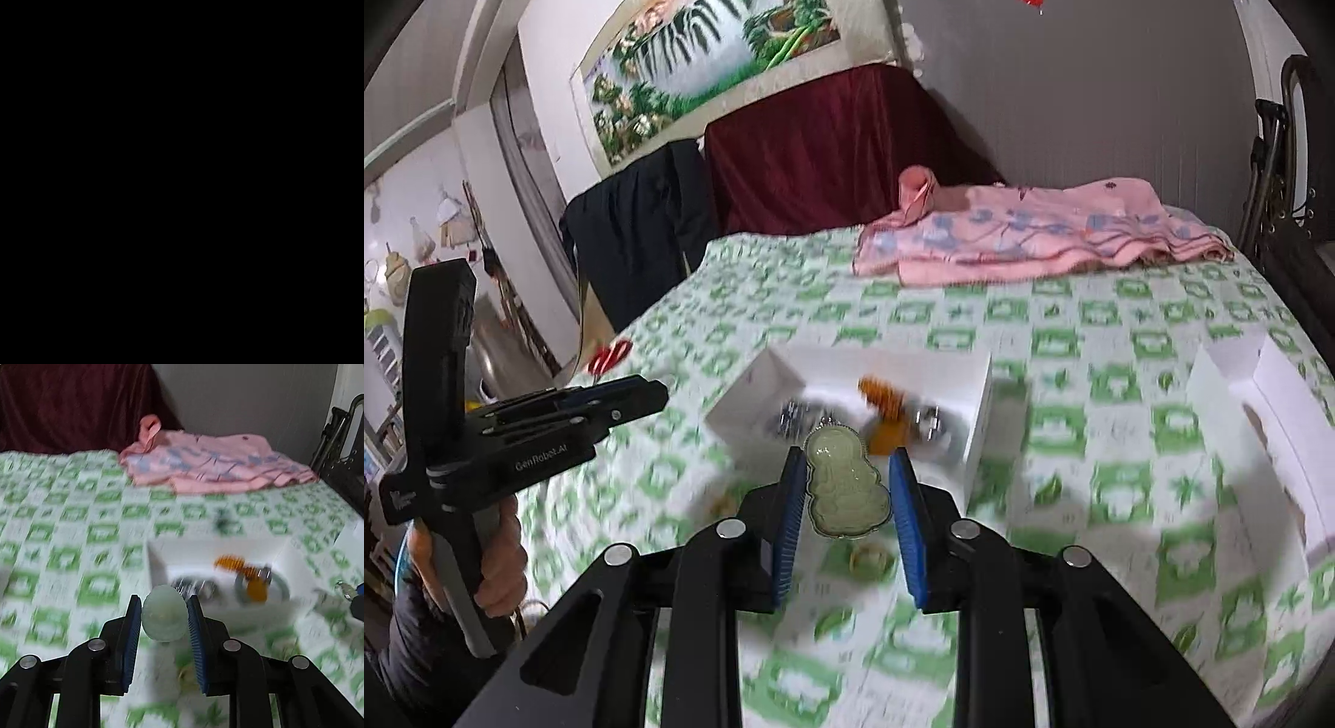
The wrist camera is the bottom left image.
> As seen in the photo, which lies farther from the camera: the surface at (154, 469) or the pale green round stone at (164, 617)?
surface at (154, 469)
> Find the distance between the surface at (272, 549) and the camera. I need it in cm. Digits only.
28.5
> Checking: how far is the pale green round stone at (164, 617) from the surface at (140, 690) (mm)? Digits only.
91
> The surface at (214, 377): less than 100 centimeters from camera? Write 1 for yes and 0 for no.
1
